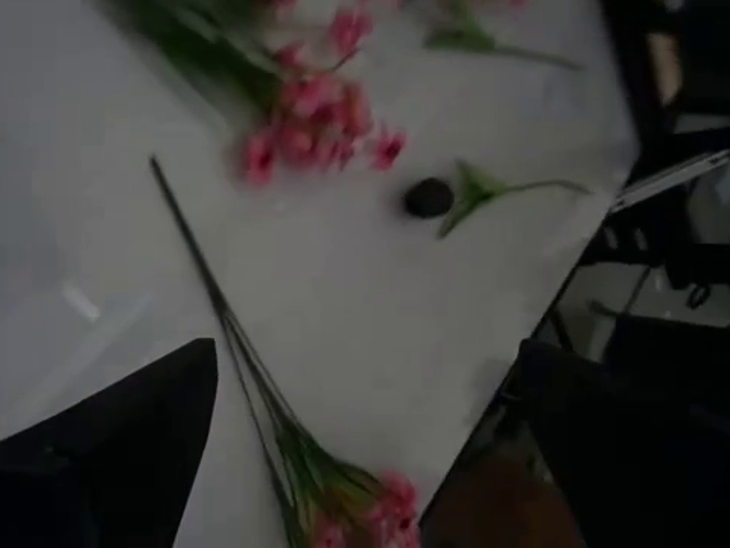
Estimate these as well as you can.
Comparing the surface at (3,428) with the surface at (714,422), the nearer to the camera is the surface at (714,422).
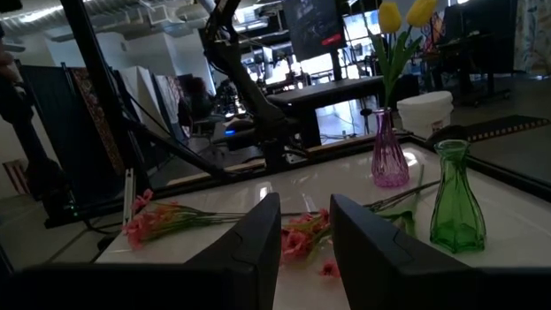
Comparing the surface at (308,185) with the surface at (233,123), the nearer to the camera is the surface at (308,185).
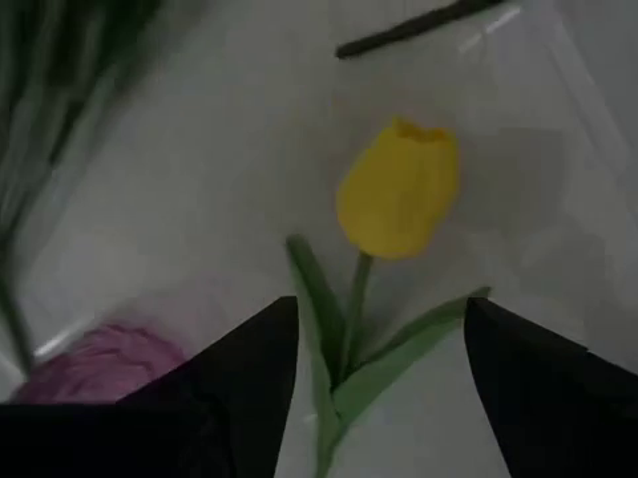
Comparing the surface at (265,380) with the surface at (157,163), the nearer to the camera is the surface at (265,380).
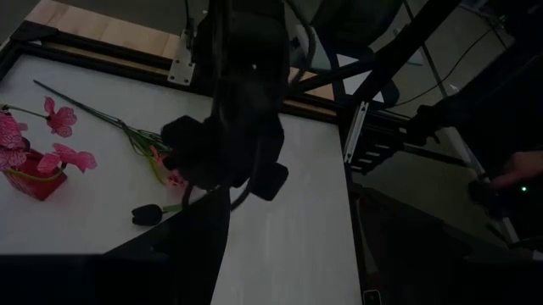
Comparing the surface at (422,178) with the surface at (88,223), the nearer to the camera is the surface at (88,223).
